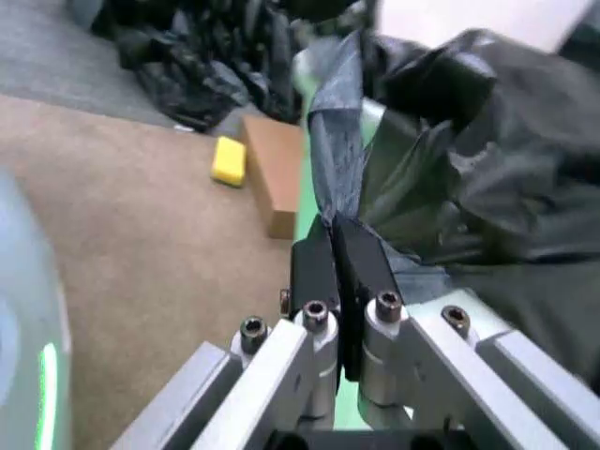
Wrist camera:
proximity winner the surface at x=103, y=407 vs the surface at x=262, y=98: the surface at x=103, y=407
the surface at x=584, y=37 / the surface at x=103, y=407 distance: 675 millimeters
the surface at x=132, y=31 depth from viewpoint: 775 millimeters
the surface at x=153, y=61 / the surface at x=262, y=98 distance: 315 millimeters
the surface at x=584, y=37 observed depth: 367 millimeters
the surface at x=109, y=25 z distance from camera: 811 millimeters
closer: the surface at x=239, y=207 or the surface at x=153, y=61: the surface at x=239, y=207
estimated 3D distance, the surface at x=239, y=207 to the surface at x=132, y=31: 466 millimeters
